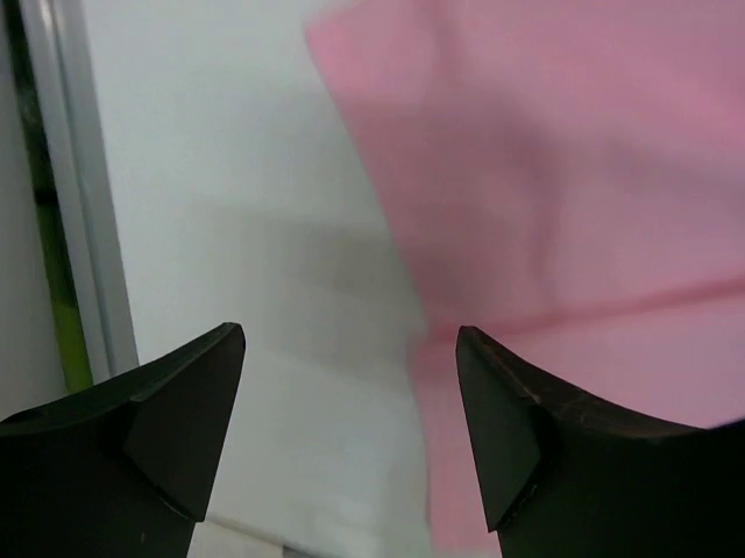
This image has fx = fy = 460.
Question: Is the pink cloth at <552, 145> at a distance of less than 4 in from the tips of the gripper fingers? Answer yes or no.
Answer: no

